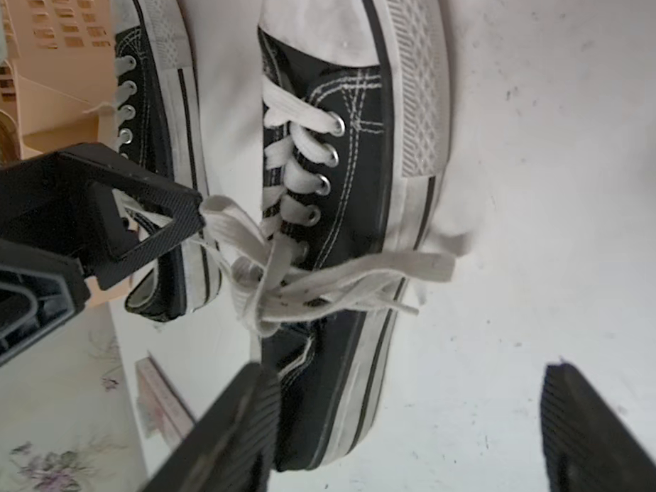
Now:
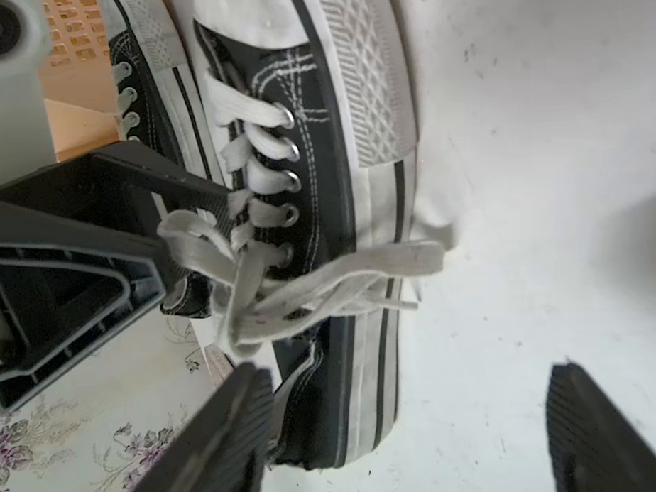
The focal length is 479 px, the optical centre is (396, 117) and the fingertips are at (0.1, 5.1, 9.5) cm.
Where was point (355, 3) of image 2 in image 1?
[422, 39]
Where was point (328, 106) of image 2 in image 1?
[384, 120]
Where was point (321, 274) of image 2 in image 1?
[344, 268]
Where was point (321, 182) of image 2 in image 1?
[357, 187]
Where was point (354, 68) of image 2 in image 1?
[413, 92]
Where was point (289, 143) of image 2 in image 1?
[331, 149]
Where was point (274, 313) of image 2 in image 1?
[296, 298]
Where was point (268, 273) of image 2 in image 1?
[293, 263]
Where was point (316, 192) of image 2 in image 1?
[347, 196]
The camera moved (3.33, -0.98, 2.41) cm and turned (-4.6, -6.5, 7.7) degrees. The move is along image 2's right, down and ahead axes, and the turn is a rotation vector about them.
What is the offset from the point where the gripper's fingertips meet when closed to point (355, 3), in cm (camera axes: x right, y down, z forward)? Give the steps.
Match in image 1: (422, 39)
Lens distortion: small
Corrected for the turn = (422, 39) rotated by (4.6, 6.5, -7.7) degrees = (464, -9)
Disparity in x = 464 - 355 = 109 px
Pixels from centre = 464 - 396 = 68 px
Depth = (focal length * move right - pixels from centre * move ahead) / disparity = (479 * 3.33 - 68 * 2.41) / 109 = (1595.07 - 163.88) / 109 = 1431.19 / 109 = 13.1 cm
Right of the camera: about -1.1 cm
Down from the camera: about -2.9 cm
Offset = (right, down, depth) - fingertips = (-1.1, -2.9, 13.1) - (0.1, 5.1, 9.5) = (-1.2, -8.0, 3.6) cm
Between the fingers? no
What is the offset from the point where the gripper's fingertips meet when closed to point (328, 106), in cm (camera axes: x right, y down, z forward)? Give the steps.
Match in image 1: (384, 120)
Lens distortion: small
Corrected for the turn = (384, 120) rotated by (4.6, 6.5, -7.7) degrees = (436, 79)
Disparity in x = 436 - 328 = 108 px
Pixels from centre = 436 - 396 = 40 px
Depth = (focal length * move right - pixels from centre * move ahead) / disparity = (479 * 3.33 - 40 * 2.41) / 108 = (1595.07 - 96.4) / 108 = 1498.67 / 108 = 13.9 cm
Right of the camera = (x - centre x) * depth / focal length = (328 - 396) * 13.9 / 479 = -2.0 cm
Down from the camera = (y - centre y) * depth / focal length = (106 - 117) * 13.9 / 479 = -0.3 cm
Offset = (right, down, depth) - fingertips = (-2.0, -0.3, 13.9) - (0.1, 5.1, 9.5) = (-2.1, -5.4, 4.4) cm
Between the fingers? no
